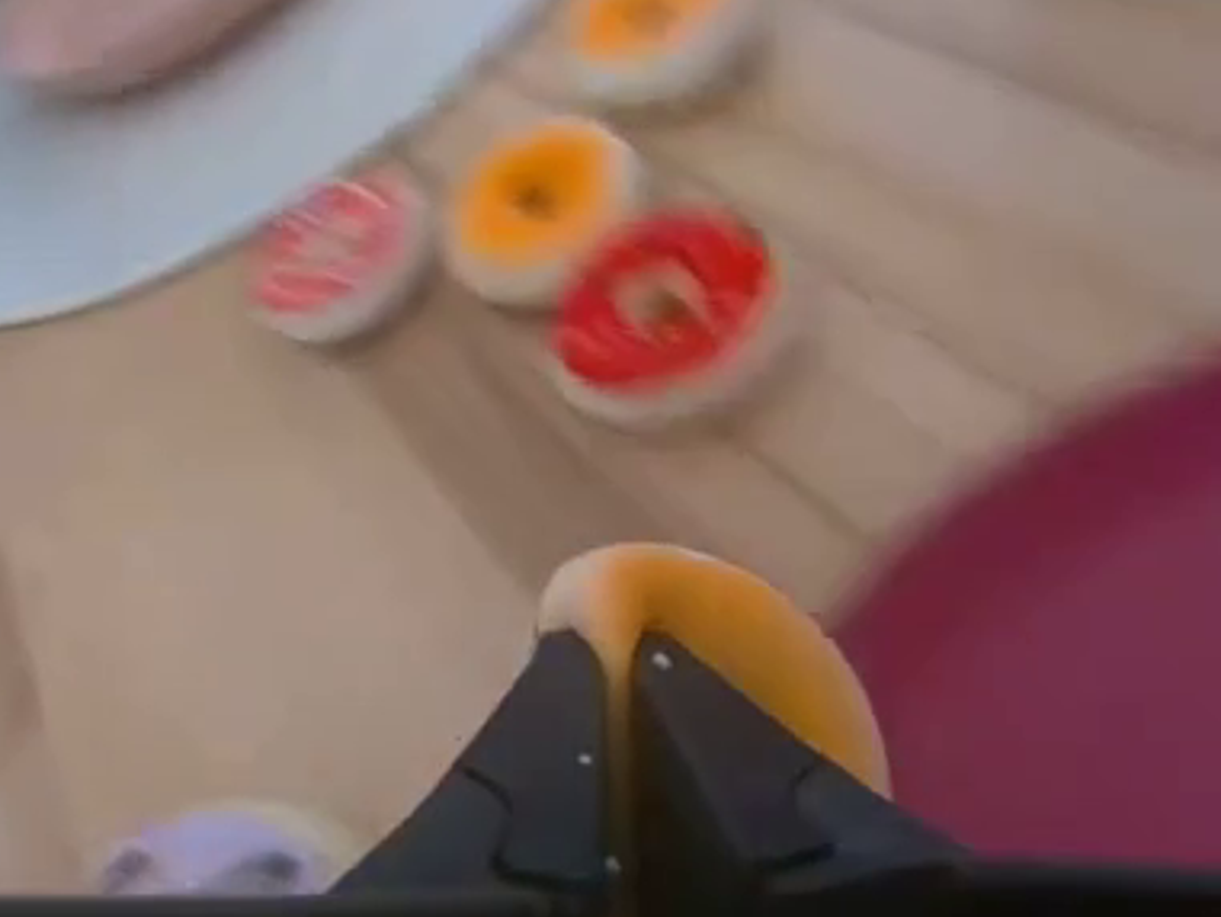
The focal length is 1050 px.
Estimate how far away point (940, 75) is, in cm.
22.3
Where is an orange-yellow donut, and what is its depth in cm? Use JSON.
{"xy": [552, 187], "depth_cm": 23.5}
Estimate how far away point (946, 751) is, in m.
0.148
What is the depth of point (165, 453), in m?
0.280
